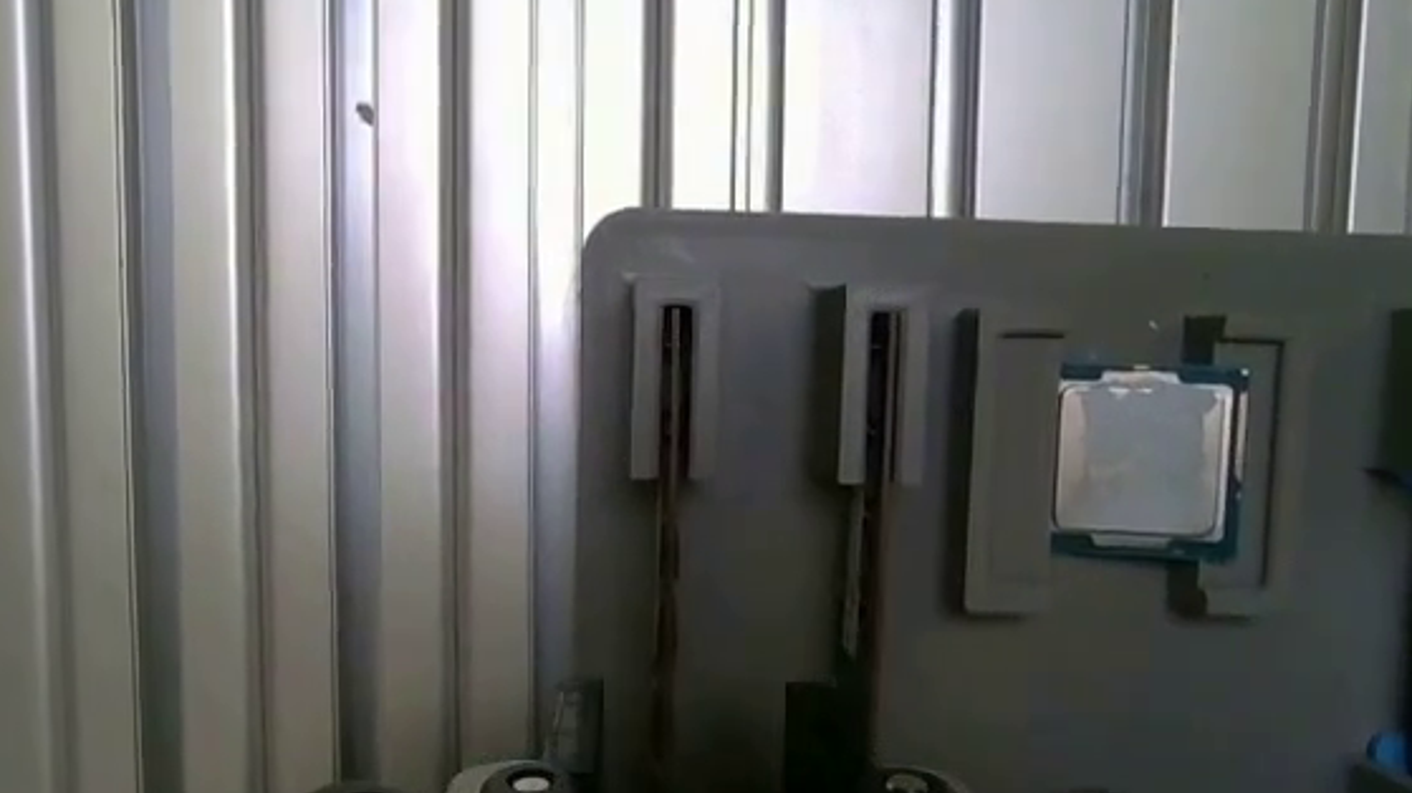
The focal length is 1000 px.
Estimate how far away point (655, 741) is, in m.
0.195
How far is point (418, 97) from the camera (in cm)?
19.5
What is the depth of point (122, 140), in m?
0.194
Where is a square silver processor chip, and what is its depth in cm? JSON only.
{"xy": [1148, 448], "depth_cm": 18.8}
